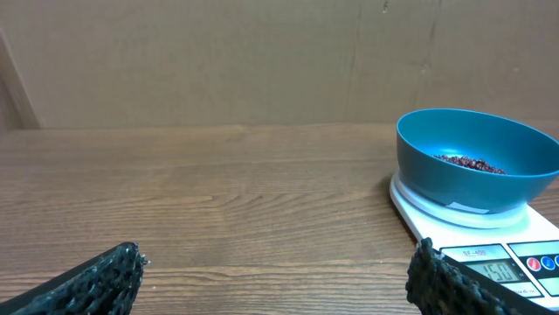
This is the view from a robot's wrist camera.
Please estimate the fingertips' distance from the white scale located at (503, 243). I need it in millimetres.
308 mm
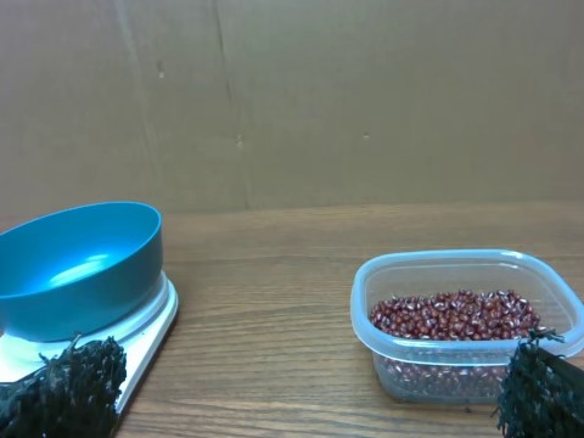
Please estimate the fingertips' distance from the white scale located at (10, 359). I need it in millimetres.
370 mm
